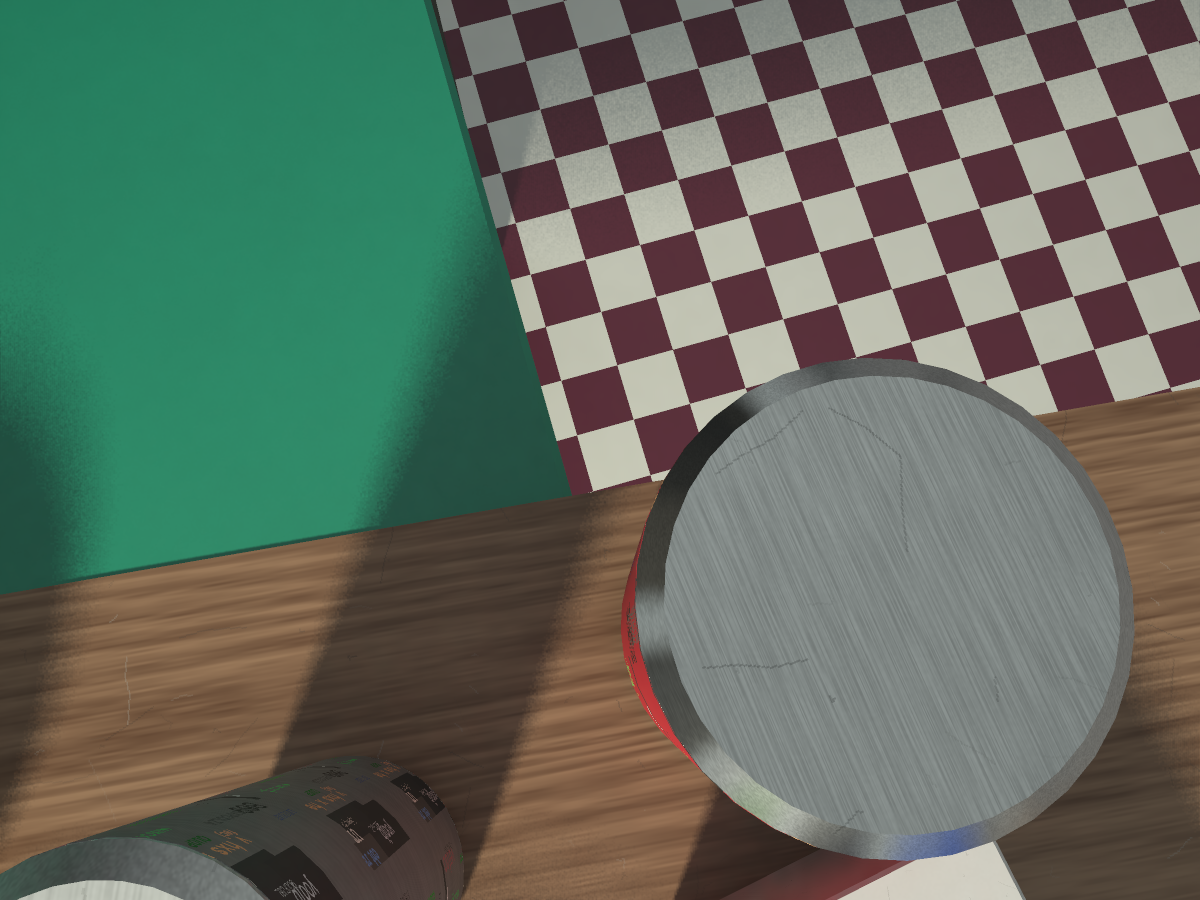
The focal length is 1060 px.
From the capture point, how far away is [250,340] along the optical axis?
0.28 metres

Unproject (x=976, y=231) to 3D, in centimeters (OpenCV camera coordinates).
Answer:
(39.6, -23.0, 112.1)

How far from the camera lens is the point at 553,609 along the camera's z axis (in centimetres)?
26.3

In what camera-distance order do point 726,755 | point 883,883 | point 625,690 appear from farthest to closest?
point 625,690 → point 883,883 → point 726,755

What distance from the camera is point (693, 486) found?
0.16 metres

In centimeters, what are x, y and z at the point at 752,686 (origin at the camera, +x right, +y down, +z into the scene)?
(2.2, 3.4, 15.2)

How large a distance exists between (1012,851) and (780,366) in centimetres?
86.3

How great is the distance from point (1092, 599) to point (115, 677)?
21.9 centimetres

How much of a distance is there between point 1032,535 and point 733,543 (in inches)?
1.73

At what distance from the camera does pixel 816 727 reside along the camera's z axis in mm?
150

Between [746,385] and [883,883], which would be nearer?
[883,883]

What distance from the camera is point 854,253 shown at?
3.660 feet

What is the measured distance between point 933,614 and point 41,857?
0.395 feet

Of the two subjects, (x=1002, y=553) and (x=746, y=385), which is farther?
(x=746, y=385)

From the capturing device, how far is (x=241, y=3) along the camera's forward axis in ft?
0.97

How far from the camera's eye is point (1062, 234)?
1120mm

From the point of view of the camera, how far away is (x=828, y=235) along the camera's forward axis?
3.673 ft

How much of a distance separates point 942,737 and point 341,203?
0.683 ft

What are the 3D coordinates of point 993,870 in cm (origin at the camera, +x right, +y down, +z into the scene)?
(7.8, 8.4, 21.2)

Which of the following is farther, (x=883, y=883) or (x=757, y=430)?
(x=883, y=883)

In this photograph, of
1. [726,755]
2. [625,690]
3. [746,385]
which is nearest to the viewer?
[726,755]

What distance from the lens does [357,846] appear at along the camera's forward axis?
0.17 metres

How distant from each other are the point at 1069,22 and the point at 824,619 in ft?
4.04
